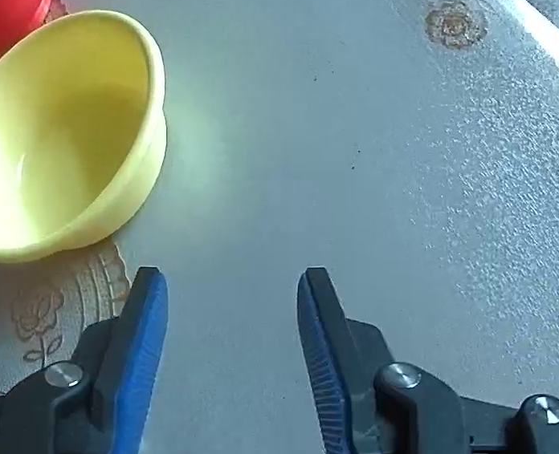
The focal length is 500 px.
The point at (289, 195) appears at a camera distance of 184 millimeters.
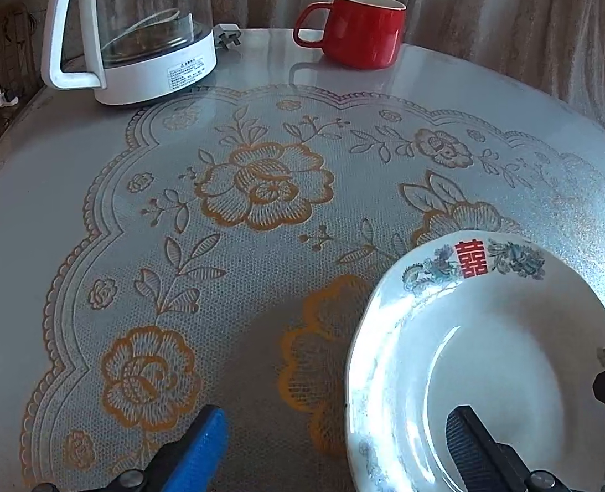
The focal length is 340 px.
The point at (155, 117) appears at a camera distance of 276 millimeters.
